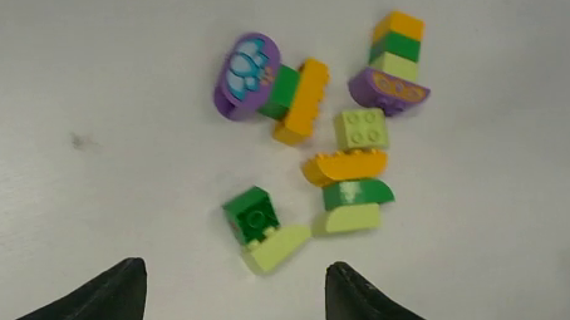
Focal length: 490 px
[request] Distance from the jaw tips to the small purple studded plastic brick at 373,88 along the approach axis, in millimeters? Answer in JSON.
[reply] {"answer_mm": 250}
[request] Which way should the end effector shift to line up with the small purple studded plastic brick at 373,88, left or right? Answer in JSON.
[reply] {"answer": "right"}
